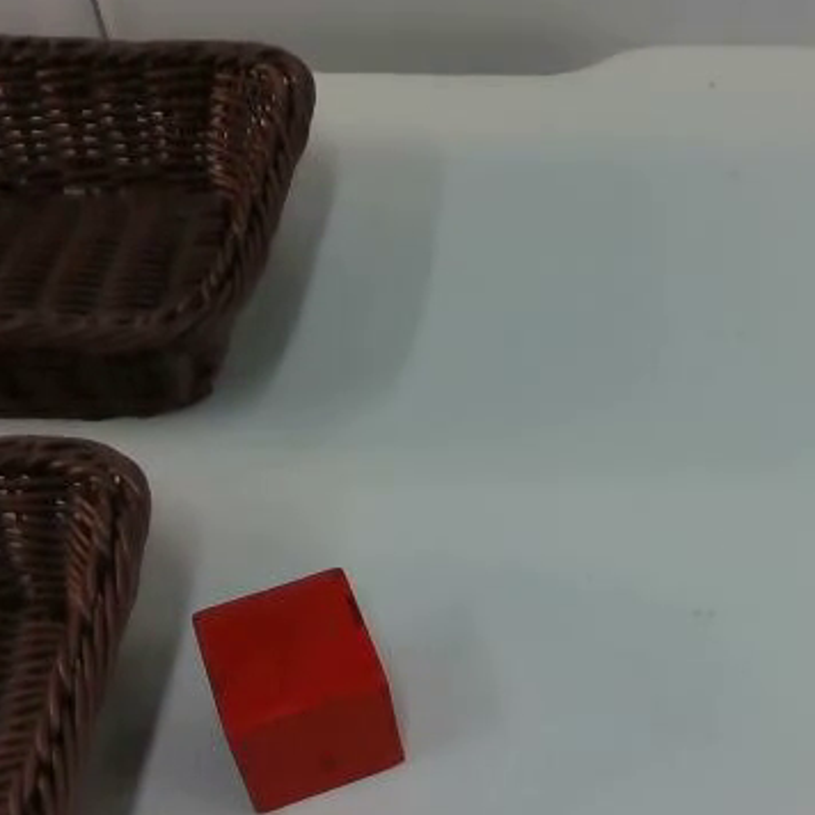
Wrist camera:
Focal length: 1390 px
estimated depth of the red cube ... 41.1cm
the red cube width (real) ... 4.8cm
